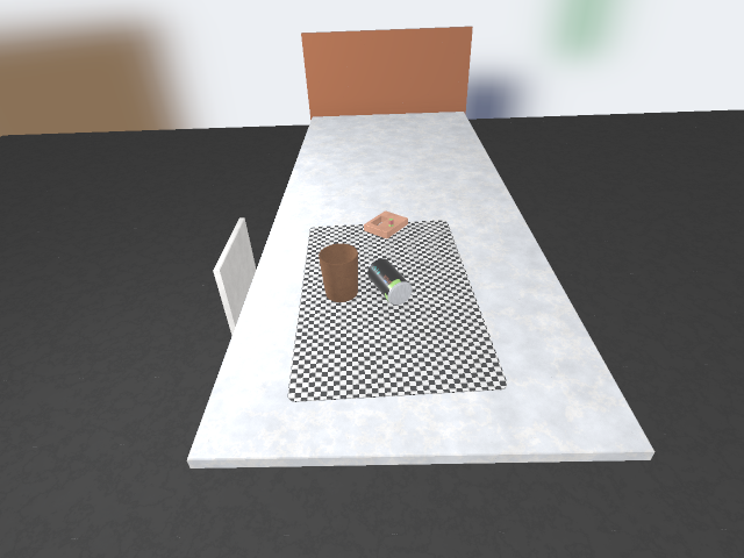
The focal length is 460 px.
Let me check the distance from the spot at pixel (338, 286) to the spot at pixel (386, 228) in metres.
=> 0.34
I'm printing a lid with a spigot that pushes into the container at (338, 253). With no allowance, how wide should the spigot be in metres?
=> 0.09
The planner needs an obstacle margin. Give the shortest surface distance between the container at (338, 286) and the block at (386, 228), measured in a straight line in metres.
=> 0.24
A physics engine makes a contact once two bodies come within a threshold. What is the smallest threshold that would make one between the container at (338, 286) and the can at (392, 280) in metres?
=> 0.03
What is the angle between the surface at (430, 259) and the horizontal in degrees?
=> 0
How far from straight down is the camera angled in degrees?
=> 54
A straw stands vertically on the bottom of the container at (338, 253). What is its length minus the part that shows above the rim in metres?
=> 0.11
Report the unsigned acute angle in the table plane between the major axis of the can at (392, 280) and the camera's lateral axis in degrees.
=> 65
